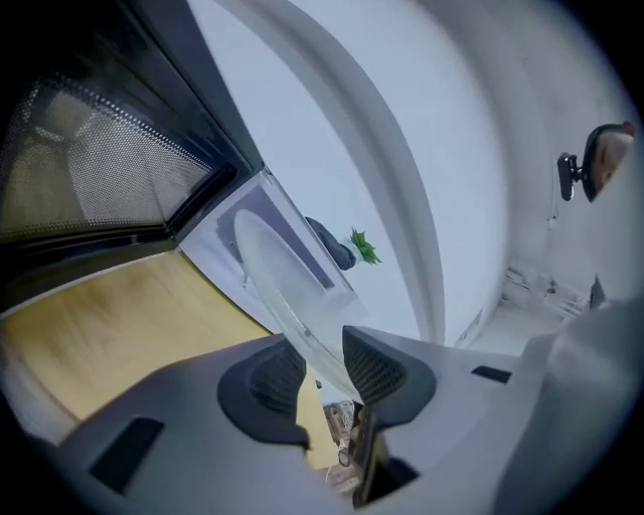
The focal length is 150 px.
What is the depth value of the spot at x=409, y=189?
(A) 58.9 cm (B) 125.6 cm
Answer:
A
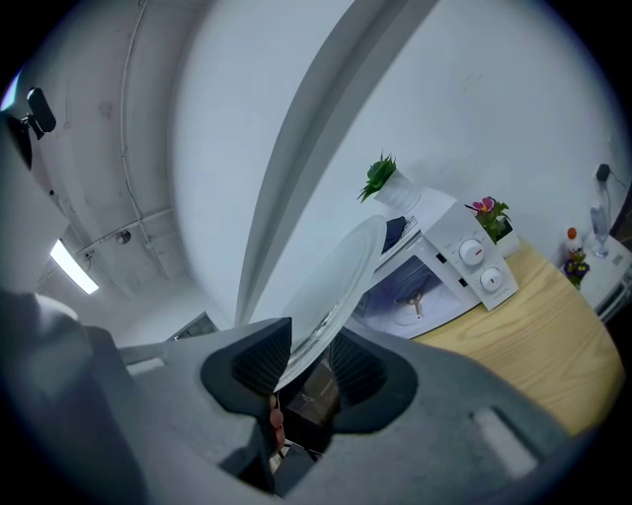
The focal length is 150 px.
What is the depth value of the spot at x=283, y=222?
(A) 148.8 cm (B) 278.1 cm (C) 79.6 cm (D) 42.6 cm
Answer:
C
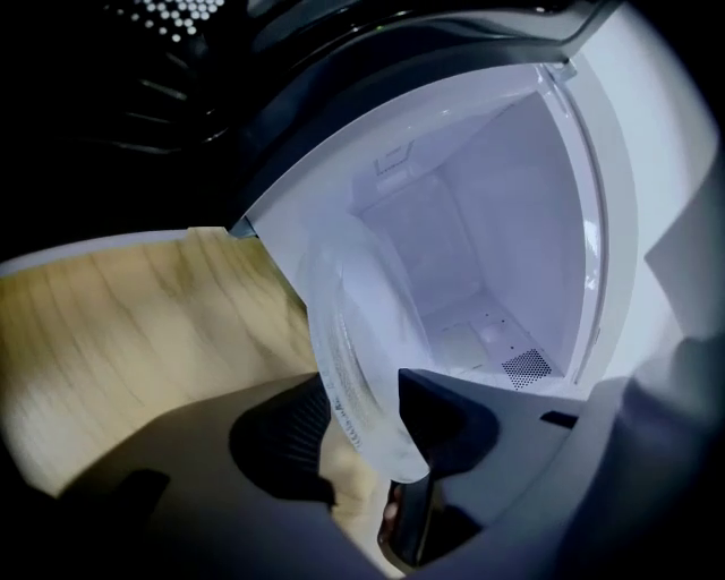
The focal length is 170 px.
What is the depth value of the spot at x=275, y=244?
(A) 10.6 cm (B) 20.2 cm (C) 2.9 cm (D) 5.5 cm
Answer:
A
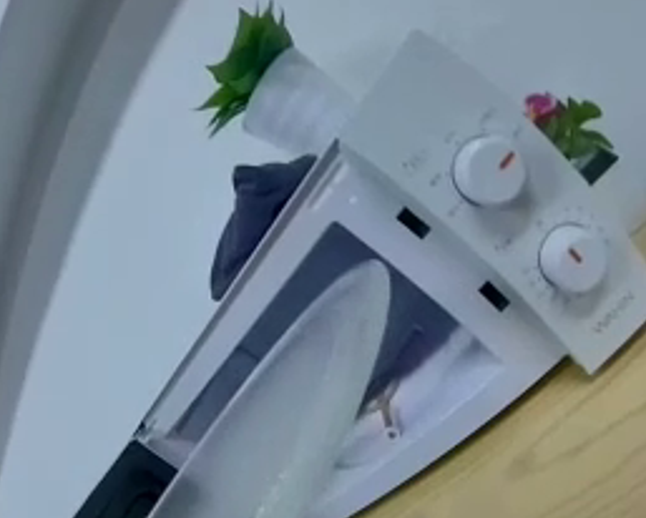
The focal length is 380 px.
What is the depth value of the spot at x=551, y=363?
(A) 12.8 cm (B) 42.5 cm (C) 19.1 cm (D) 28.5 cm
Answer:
D
